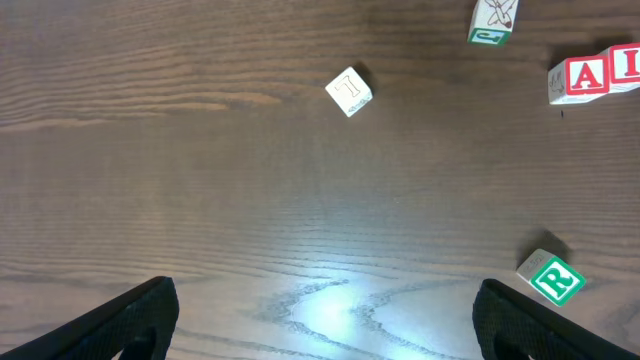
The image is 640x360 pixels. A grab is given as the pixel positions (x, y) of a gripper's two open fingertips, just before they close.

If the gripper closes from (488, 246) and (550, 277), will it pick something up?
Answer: No

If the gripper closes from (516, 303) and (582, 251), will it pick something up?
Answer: Yes

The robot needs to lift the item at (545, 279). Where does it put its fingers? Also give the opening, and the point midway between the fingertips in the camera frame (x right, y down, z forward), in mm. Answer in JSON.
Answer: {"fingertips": [[521, 296], [570, 253]], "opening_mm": 54, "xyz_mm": [190, 81, 274]}

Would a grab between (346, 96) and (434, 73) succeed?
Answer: No

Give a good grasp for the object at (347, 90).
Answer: [[330, 113], [372, 77]]

